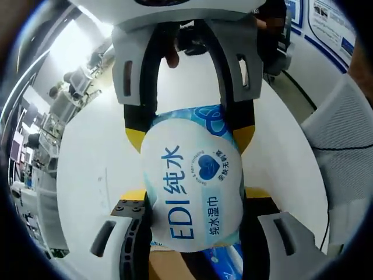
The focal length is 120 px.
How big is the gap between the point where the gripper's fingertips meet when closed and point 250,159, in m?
0.167

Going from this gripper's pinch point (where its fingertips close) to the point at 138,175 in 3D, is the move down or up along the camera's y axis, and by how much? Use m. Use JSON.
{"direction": "down", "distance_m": 0.048}

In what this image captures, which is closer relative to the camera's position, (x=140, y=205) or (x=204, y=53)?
(x=140, y=205)

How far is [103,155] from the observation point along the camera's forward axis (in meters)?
0.330

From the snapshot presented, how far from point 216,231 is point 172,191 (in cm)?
4.2

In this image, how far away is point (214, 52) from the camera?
0.068 m

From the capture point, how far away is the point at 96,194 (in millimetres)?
274

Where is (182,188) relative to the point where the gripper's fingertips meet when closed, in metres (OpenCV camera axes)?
(-0.003, -0.016, -0.048)

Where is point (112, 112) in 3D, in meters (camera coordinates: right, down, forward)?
(-0.312, -0.089, 0.409)

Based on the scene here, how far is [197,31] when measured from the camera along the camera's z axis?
2.52 inches

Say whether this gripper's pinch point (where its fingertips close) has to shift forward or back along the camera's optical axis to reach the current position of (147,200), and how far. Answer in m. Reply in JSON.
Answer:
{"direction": "back", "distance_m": 0.043}

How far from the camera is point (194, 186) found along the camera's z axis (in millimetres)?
75

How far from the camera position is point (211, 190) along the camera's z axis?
0.074 m

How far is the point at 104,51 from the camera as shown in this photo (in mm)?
2414

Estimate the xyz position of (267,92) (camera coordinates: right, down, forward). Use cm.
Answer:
(21.9, -12.4, 29.2)

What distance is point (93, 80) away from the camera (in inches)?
103.08

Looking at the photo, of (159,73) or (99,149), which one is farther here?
(159,73)

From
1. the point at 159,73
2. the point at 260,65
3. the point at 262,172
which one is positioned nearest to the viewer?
the point at 260,65

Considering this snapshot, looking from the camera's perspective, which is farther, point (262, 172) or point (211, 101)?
point (211, 101)

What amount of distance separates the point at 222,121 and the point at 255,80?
0.134ft

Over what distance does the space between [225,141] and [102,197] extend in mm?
390

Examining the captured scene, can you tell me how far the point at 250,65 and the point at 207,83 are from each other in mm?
310

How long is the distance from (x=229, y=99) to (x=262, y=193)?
0.079 meters

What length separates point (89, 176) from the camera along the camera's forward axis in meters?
0.310

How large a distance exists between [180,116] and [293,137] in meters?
0.287

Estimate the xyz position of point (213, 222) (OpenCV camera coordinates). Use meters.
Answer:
(0.014, 0.058, 0.066)

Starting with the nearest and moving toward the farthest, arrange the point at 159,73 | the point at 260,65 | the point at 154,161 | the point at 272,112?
the point at 260,65 < the point at 154,161 < the point at 272,112 < the point at 159,73
